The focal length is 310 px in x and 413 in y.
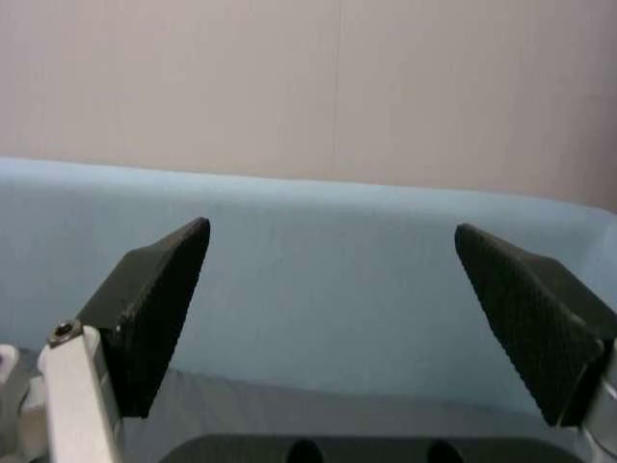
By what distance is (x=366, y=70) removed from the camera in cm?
76.1

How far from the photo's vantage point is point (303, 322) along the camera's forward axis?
2.521ft

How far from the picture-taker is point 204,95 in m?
0.79

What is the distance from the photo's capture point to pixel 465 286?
71.7 cm

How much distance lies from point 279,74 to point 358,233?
0.35 meters

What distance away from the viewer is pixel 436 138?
786mm

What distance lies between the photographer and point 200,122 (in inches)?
31.63

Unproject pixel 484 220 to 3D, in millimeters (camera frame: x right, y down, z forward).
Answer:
(401, -21, 702)

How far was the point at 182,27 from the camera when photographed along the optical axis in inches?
29.90

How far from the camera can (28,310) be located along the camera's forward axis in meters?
0.81

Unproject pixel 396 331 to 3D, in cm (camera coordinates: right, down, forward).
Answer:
(21.9, 17.9, 75.6)

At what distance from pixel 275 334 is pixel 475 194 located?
0.55 metres

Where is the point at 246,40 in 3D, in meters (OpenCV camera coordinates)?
(-0.146, -0.351, 0.757)

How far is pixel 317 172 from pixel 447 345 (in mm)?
452

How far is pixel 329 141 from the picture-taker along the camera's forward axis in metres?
0.80

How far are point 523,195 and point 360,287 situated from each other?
46.8 centimetres

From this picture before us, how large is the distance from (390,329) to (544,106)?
0.55m

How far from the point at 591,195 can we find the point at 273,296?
2.714 feet
